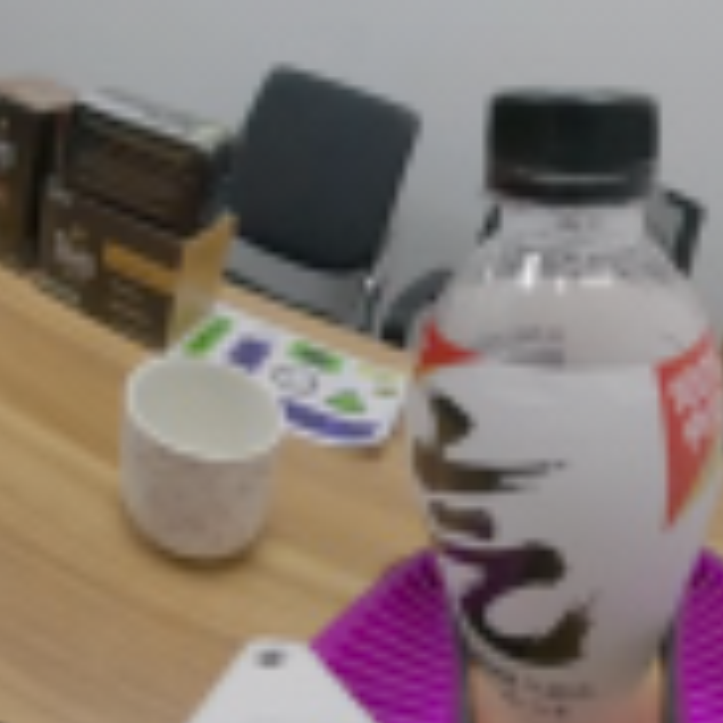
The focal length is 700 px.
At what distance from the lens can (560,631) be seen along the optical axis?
0.11 meters

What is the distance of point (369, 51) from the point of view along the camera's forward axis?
1.59 m

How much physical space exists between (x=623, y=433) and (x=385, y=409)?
485 millimetres

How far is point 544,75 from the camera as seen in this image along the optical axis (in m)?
1.53

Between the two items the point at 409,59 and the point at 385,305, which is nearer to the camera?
the point at 409,59

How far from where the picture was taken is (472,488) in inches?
3.88

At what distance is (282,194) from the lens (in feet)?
4.78

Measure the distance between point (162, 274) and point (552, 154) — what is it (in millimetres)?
466

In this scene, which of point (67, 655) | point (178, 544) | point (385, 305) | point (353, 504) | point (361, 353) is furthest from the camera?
point (385, 305)

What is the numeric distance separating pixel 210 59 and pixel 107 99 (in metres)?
1.32

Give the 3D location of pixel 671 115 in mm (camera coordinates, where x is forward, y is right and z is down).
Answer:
(1505, 742, -606)

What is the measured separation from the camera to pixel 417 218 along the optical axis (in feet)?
5.73

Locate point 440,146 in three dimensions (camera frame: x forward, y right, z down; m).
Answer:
(1.657, 0.183, -0.527)

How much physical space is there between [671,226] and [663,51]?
0.53 m

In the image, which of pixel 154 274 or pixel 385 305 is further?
pixel 385 305

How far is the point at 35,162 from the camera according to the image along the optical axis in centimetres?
52.1

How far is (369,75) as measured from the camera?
1.62 metres

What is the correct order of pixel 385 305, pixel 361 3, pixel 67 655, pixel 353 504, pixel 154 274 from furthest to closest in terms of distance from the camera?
1. pixel 385 305
2. pixel 361 3
3. pixel 154 274
4. pixel 353 504
5. pixel 67 655

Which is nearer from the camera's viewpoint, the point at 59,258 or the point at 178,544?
the point at 178,544

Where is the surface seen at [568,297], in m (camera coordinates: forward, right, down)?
(0.090, 0.028, -0.008)

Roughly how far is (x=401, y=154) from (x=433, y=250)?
40.2 cm

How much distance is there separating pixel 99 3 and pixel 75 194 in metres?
1.51

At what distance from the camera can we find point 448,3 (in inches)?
59.25
